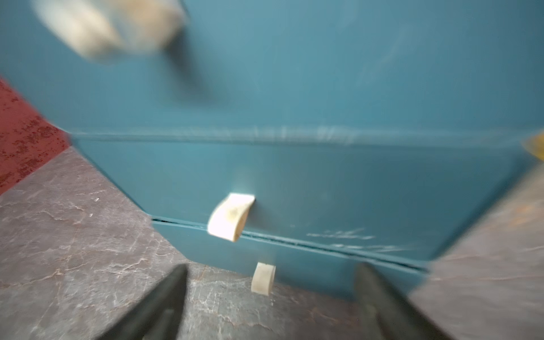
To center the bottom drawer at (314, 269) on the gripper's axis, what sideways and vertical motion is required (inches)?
right by 1.2, down by 1.1

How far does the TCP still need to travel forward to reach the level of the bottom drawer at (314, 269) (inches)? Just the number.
1.0

